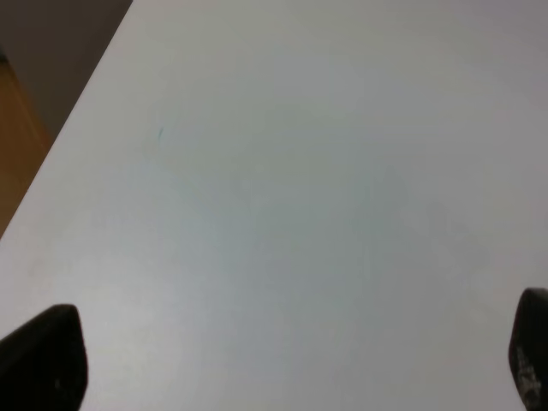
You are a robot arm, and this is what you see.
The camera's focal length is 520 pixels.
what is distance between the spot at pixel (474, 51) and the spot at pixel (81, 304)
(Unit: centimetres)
They're about 34.5cm apart.
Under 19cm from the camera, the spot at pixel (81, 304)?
No.
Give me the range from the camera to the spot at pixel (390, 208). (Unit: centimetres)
Maybe 34.1cm.
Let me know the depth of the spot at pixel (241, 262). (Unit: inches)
Depth: 12.5in.
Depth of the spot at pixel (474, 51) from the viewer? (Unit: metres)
The depth is 0.419m.
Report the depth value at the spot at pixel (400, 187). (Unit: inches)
That's 13.8in.
